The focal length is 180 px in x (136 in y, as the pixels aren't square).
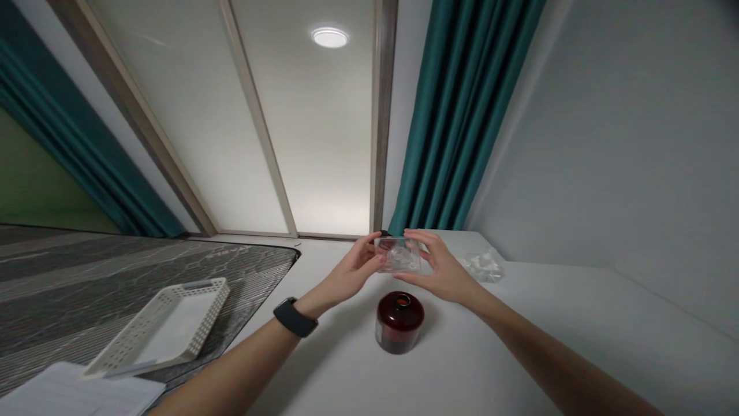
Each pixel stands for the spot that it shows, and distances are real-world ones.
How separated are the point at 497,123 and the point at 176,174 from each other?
7.466 ft

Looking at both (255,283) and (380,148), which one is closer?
(255,283)

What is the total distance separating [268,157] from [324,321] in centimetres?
147.6

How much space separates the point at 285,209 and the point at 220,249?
84.7cm

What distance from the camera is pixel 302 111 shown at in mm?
1160

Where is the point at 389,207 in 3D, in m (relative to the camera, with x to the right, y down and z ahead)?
(0.147, -0.033, 1.337)

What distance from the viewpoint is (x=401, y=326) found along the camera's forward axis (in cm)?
27.2

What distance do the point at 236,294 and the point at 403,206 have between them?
3.312 feet

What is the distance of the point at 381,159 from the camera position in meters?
1.16

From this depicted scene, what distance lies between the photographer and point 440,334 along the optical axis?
1.161 feet

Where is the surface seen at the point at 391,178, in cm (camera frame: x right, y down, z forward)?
(14.9, -28.5, 120.2)

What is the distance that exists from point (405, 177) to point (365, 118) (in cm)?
56.2

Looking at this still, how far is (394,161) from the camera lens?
1.12m

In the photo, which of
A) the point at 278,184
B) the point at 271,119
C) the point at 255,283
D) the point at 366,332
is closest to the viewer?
the point at 366,332

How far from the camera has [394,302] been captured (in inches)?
10.83

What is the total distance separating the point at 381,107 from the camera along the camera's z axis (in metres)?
1.00

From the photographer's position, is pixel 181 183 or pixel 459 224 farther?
pixel 181 183

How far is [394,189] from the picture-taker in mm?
1202

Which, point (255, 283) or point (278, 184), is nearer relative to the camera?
point (255, 283)

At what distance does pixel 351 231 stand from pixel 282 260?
101.7cm

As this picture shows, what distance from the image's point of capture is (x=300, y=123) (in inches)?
47.00

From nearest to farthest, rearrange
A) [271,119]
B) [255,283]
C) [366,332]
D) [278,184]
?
[366,332] → [255,283] → [271,119] → [278,184]

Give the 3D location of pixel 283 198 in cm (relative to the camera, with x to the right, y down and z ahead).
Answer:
(-76.5, -14.8, 162.8)
